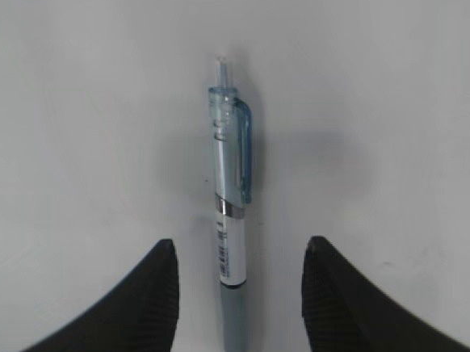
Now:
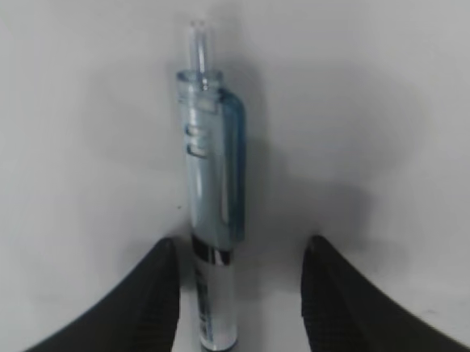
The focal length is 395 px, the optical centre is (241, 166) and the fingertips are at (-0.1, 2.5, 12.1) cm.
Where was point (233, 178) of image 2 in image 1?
[244, 157]
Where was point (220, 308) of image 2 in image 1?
[235, 251]
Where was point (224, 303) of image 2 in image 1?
[237, 247]
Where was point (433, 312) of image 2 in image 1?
[389, 264]
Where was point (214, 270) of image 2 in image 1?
[230, 222]
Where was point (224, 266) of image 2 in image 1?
[238, 219]
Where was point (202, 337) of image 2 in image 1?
[221, 275]
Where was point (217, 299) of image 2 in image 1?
[233, 244]
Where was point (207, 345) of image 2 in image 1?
[224, 280]
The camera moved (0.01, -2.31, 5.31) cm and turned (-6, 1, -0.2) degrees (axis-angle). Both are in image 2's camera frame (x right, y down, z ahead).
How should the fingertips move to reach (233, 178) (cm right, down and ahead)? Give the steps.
Match in image 1: (244, 157)
Lens distortion: small
Without the rotation = (244, 157) rotated by (6, -1, 0.2) degrees = (237, 115)
Parallax in y = 115 - 178 = -63 px
Pixels from centre = 115 - 166 = -51 px
Depth = (focal length · move down - pixels from centre · move ahead) / parallax = (395 · (-2.31) - (-51) · 5.31) / (-63) = (-912.45 - (-270.81)) / (-63) = -641.64 / (-63) = 10.2 cm
Right of the camera = (x - centre x) · depth / focal length = (233 - 241) · 10.2 / 395 = -0.2 cm
Down from the camera = (y - centre y) · depth / focal length = (178 - 166) · 10.2 / 395 = 0.3 cm
Offset = (right, down, depth) - fingertips = (-0.2, 0.3, 10.2) - (-0.1, 2.5, 12.1) = (-0.1, -2.2, -1.9) cm
Is that point where the fingertips would close? no
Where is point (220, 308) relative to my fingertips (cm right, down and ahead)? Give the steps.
Match in image 1: (235, 251)
Lens distortion: small
Without the rotation = (235, 251) rotated by (6, -1, 0.2) degrees = (228, 209)
Parallax in y = 209 - 308 = -99 px
Pixels from centre = 209 - 166 = 43 px
Depth = (focal length · move down - pixels from centre · move ahead) / parallax = (395 · (-2.31) - 43 · 5.31) / (-99) = (-912.45 - 228.33) / (-99) = -1140.78 / (-99) = 11.5 cm
Right of the camera = (x - centre x) · depth / focal length = (220 - 241) · 11.5 / 395 = -0.6 cm
Down from the camera = (y - centre y) · depth / focal length = (308 - 166) · 11.5 / 395 = 4.1 cm
Offset = (right, down, depth) - fingertips = (-0.6, 4.1, 11.5) - (-0.1, 2.5, 12.1) = (-0.5, 1.6, -0.6) cm
Is that point where the fingertips would close? maybe
